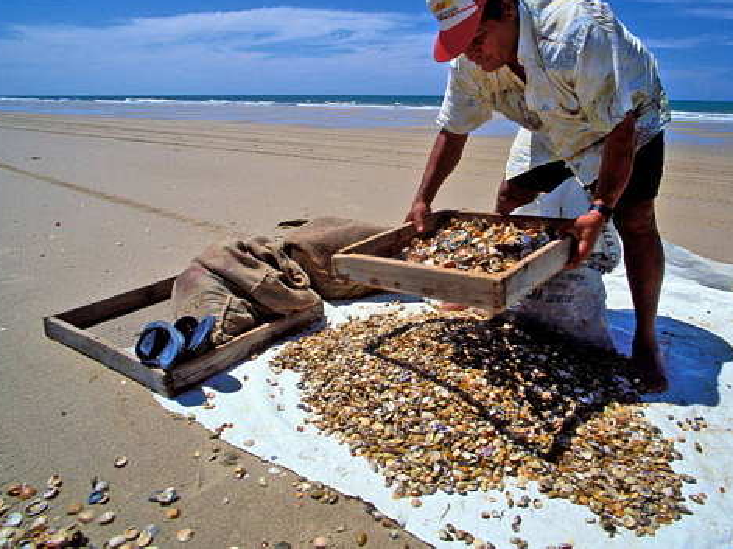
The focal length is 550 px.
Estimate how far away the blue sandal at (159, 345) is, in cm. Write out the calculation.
Opposite edges: (134, 345), (185, 345)
Physical size ~ 23.3 cm
Size in the image = 185 - 134 = 51 px
Distance = focal length * physical size / size in the image = 550 * 23.3 / 51 = 251.3 cm
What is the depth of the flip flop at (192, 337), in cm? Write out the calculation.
Opposite edges: (173, 325), (216, 325)
Physical size ~ 19.9 cm
Size in the image = 216 - 173 = 43 px
Distance = focal length * physical size / size in the image = 550 * 19.9 / 43 = 254.5 cm
